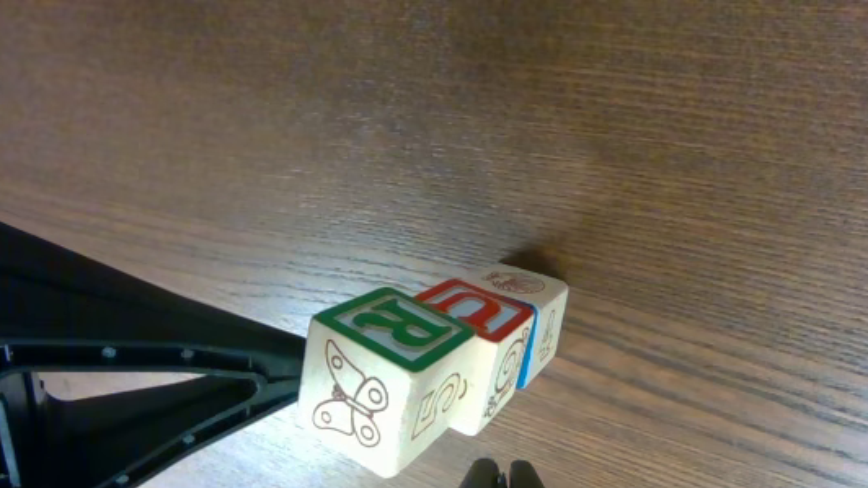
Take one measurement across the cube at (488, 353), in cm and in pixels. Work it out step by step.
Real span ≈ 3.7 cm
Edges: (469, 284), (502, 405)
Span in pixels = √((502 - 469)² + (405 - 284)²) = 125 px
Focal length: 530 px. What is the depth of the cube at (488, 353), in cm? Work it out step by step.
Depth = focal length × real span / span in pixels = 530 × 3.7 / 125 = 15.7 cm
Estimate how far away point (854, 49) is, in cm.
13.8
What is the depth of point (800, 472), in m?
0.171
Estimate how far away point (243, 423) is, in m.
0.135
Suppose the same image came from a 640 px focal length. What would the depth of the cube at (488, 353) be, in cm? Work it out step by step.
Depth = focal length × real span / span in pixels = 640 × 3.7 / 125 = 18.9 cm
